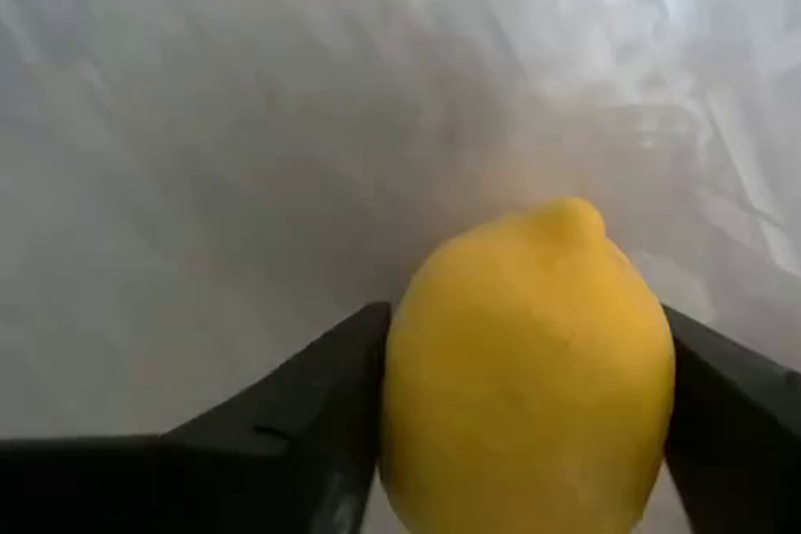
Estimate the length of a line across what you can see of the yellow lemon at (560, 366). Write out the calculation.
Real span: about 4.4 cm
Opposite edges: (387, 366), (672, 366)
Span in pixels = 672 - 387 = 285 px
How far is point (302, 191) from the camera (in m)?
0.114
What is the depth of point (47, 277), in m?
0.118
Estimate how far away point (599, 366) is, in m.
0.077
